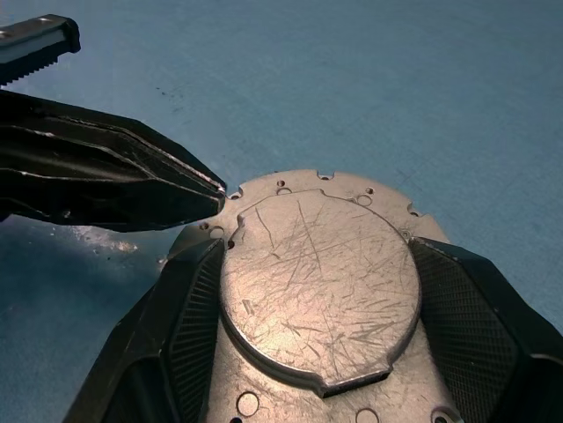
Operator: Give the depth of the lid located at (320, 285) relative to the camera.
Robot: 9 cm
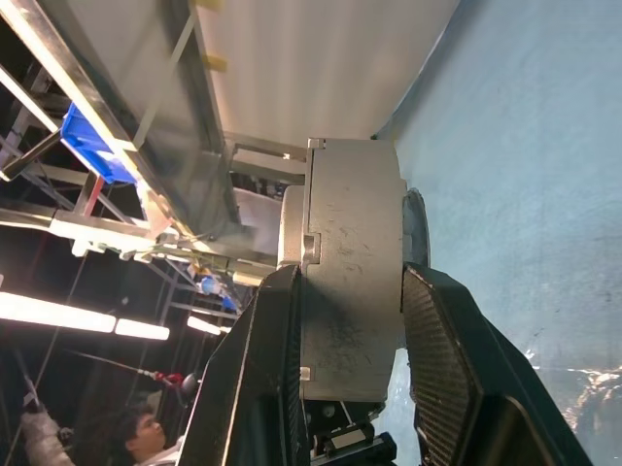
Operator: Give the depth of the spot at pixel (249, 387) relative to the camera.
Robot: 6 cm
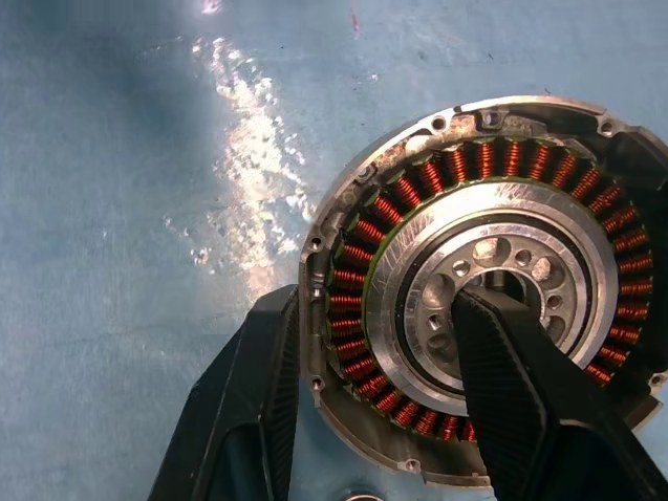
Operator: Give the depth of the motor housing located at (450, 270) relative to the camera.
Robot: 10 cm
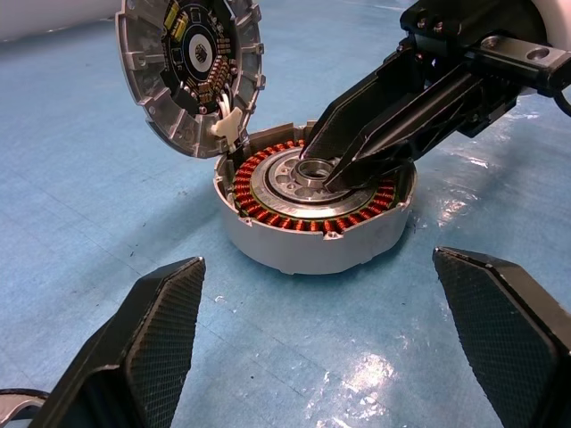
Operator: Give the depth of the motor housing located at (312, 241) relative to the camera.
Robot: 13 cm
